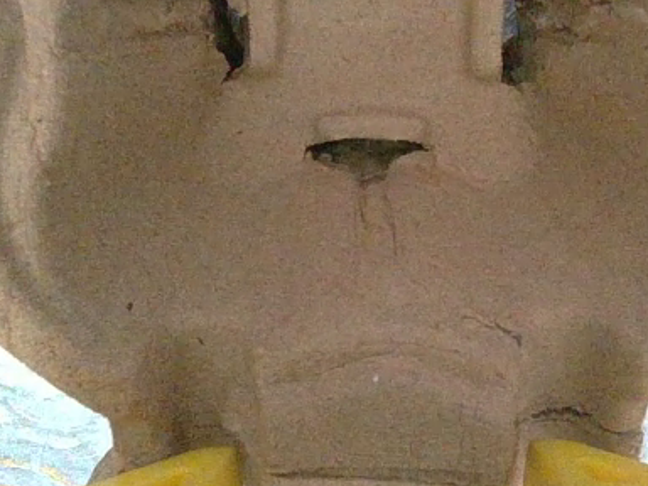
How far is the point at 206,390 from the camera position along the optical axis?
0.090 meters

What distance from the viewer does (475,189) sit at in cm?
10.7

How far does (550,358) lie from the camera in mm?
87

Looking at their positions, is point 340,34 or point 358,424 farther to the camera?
point 340,34

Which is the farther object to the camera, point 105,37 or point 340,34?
point 340,34

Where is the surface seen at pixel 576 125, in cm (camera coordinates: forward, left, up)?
(9.9, -3.9, 1.8)

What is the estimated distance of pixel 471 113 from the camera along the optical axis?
0.361 feet

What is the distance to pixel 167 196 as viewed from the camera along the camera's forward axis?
0.314 feet

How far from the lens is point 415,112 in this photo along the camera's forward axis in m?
0.110

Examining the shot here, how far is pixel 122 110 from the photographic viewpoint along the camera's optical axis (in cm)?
8.4

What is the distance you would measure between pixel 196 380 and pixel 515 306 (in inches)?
1.71

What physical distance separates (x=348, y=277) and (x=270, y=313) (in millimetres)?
12

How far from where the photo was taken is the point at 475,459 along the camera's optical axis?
82 mm

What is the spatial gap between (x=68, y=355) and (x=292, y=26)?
0.195 ft

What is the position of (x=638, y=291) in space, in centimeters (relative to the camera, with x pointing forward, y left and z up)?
(8.5, -4.2, -0.6)

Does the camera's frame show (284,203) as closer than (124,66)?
No

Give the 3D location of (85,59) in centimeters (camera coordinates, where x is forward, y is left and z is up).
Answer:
(7.5, 2.7, 2.1)

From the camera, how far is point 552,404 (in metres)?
0.091

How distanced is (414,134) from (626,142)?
0.113 ft

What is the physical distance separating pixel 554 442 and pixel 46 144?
7.3cm

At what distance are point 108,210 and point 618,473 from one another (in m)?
0.071
